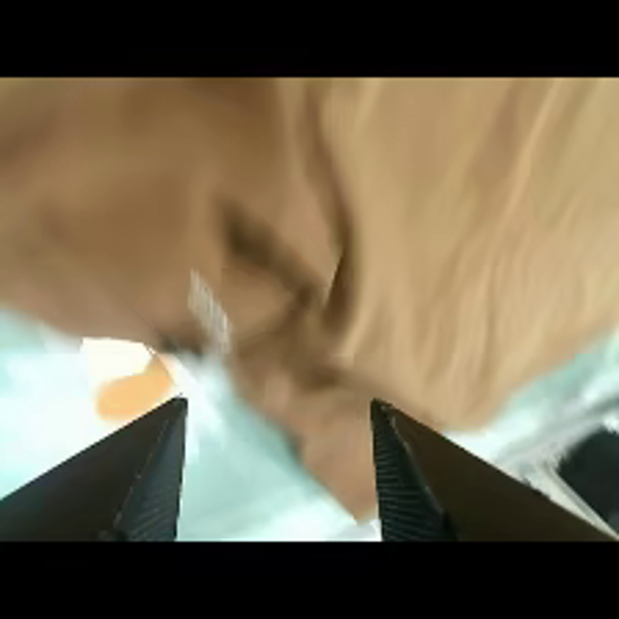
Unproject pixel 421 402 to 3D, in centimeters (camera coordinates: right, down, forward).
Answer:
(9.0, 5.6, 45.1)

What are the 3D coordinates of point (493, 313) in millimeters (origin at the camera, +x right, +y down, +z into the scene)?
(143, -5, 463)

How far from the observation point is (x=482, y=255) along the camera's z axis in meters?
0.419

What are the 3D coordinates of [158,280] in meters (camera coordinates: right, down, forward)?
(-0.052, -0.016, 0.268)

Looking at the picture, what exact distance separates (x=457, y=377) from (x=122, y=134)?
0.317m

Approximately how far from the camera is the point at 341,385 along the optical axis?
0.381 m

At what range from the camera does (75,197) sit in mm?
233

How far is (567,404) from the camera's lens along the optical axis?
2.119 feet

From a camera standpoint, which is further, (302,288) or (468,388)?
(468,388)

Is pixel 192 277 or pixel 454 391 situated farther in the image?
pixel 454 391

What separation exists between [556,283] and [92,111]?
394 mm

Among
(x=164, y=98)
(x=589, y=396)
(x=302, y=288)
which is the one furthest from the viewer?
(x=589, y=396)

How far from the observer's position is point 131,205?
0.247 metres

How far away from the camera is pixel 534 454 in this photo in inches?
25.53

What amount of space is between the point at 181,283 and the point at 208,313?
0.079 ft

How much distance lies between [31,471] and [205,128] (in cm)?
15.4

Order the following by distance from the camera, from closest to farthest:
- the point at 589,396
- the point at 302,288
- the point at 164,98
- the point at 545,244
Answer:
the point at 164,98 → the point at 302,288 → the point at 545,244 → the point at 589,396

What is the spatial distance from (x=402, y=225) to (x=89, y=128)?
0.185m

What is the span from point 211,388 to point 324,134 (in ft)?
0.421

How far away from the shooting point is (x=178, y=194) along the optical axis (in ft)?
0.842

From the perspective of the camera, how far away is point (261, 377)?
13.18 inches

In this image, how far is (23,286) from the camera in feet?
0.762

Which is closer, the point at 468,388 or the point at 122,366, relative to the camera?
the point at 122,366
